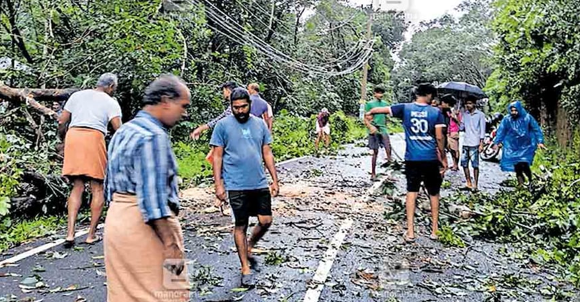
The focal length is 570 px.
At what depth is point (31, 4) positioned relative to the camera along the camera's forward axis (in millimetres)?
12461

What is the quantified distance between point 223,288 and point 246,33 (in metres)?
17.6

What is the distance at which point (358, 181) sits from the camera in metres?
12.5

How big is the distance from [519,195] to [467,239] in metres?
2.95

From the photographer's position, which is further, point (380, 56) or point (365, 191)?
point (380, 56)

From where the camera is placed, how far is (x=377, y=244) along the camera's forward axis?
6.96m

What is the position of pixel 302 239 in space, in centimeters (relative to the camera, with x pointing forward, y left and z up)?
(716, -16, -111)

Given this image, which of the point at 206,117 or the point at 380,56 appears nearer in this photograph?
the point at 206,117

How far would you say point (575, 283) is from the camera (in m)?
5.50

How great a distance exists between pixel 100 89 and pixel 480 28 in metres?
49.5

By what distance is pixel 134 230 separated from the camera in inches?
123

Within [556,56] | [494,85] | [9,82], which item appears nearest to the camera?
[9,82]

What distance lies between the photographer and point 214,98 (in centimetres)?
1671

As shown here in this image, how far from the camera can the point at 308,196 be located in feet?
34.2

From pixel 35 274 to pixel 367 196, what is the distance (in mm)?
6277

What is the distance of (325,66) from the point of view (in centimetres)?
3235

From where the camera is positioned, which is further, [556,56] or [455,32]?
[455,32]

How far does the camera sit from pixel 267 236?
7293mm

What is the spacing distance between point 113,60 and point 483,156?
12.7 metres

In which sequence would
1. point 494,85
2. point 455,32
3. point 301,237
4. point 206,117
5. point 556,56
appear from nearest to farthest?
point 301,237 → point 556,56 → point 206,117 → point 494,85 → point 455,32

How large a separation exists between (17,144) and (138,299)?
5623 millimetres

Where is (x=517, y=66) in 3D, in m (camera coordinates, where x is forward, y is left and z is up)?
(17.60, -7.04, 2.60)

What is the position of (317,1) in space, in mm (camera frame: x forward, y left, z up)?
(27666, -1329, 7290)
